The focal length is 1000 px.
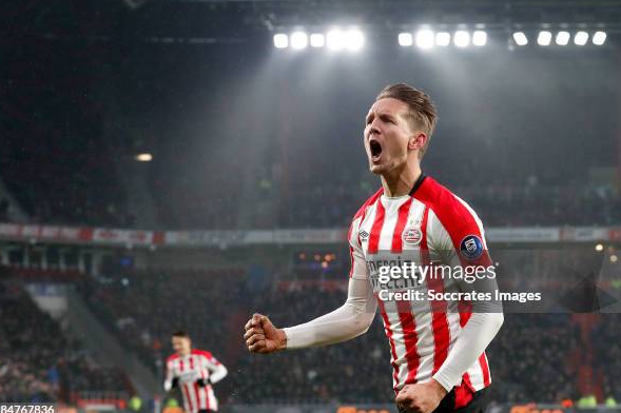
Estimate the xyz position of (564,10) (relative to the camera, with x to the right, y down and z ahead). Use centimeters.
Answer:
(513, -397, 2012)

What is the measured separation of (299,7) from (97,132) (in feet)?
30.1

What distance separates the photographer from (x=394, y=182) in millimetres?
3097

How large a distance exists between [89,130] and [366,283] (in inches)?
978

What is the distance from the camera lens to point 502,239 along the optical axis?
25604 mm

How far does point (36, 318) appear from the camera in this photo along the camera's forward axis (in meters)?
23.8

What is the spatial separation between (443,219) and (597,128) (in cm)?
2617

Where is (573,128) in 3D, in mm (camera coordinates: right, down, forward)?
(7372, -2206, 27996)

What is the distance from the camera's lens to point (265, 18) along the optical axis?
69.7ft

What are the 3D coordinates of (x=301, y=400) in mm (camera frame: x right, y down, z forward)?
(-206, 4215, 21564)

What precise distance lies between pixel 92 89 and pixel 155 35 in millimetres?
3488

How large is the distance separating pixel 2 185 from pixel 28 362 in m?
5.37

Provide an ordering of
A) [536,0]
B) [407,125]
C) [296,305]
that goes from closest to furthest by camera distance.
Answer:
[407,125]
[536,0]
[296,305]

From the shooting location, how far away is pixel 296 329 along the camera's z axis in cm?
318

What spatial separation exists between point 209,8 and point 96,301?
841 centimetres

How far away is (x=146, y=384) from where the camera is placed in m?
24.3

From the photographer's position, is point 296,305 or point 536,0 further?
point 296,305

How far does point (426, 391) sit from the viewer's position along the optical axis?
2.66m

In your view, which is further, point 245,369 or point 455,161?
point 455,161

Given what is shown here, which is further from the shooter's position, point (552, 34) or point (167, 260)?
point (167, 260)

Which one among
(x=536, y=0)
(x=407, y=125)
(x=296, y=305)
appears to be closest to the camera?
(x=407, y=125)

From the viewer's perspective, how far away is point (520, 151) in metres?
27.8

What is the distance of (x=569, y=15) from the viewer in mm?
20089
